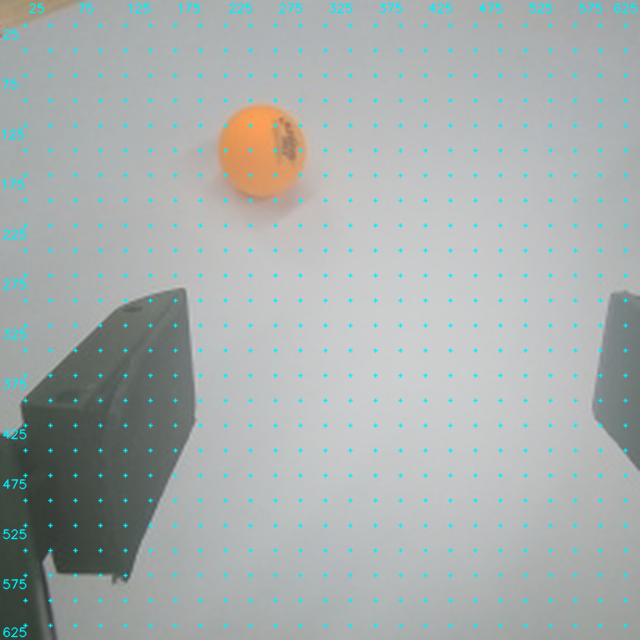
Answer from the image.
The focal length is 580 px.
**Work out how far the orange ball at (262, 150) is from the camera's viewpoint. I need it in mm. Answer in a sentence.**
The camera depth at the orange ball at (262, 150) is 249 mm.

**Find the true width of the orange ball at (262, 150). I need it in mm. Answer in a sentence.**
A grasp on the orange ball at (262, 150) requires a jaw opening of about 37 mm.

